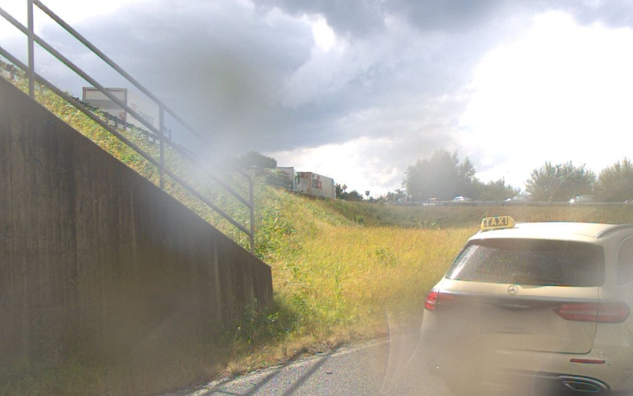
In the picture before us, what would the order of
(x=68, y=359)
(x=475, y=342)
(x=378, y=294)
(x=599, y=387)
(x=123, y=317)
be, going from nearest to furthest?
1. (x=599, y=387)
2. (x=475, y=342)
3. (x=68, y=359)
4. (x=123, y=317)
5. (x=378, y=294)

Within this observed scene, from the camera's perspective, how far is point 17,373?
777 centimetres

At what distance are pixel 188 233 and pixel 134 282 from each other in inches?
46.6

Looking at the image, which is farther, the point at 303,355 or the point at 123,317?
the point at 123,317

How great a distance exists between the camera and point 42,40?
9801 millimetres

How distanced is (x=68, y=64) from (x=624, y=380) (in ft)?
23.4

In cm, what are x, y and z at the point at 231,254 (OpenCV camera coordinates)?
(-121, 77, 1219)

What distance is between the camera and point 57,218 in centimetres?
955

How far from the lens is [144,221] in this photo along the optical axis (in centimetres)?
1077

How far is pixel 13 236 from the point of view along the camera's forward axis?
899cm

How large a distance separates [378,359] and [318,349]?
96 cm

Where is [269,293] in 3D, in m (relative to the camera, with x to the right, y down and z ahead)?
(-0.71, 1.38, 12.80)

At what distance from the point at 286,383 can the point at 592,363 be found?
2.94m

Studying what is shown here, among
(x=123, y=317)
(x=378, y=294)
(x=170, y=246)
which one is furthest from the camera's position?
(x=378, y=294)

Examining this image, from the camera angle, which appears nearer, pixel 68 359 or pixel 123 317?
pixel 68 359

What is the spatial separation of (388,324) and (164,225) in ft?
11.6

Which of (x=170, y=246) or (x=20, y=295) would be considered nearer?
(x=20, y=295)

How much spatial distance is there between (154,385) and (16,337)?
6.88ft

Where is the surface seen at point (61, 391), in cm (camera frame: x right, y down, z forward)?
(-223, 161, 758)

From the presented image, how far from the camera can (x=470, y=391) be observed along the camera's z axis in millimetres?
6437

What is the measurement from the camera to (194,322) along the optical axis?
11323 millimetres

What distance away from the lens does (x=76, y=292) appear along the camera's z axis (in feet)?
31.9

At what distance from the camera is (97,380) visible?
7.85 metres
